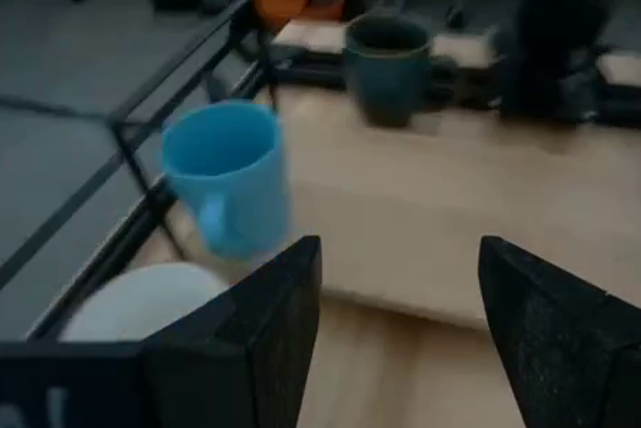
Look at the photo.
Q1. whats the distance gripper tips -> the light blue mug at (221, 148)
(in inches) No need to be exact.
A1. 11

Q2. What's the along-axis gap between the gripper tips and the teal mug at (394, 104)? (in inches) No need to be exact.
A2. 16

